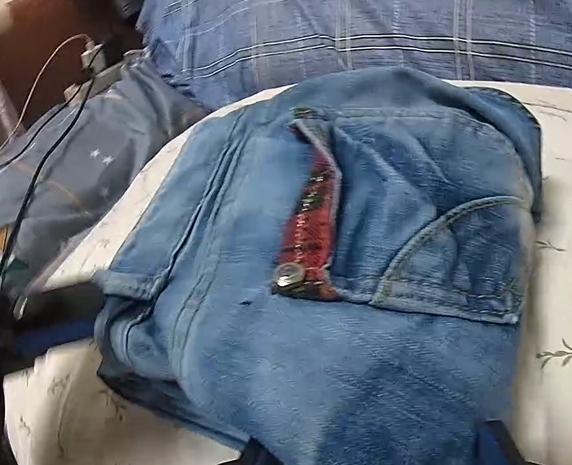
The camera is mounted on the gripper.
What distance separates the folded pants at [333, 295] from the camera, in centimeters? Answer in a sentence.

The folded pants at [333, 295] has a depth from the camera of 12.1 centimetres.

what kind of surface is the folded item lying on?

It's lying on a cream-coloured cloth with a small leafy print.

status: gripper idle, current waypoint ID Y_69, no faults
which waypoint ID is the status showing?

The current waypoint ID is Y_69.

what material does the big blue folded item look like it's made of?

Denim fabric

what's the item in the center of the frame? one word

Jeans

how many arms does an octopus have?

Eight arms

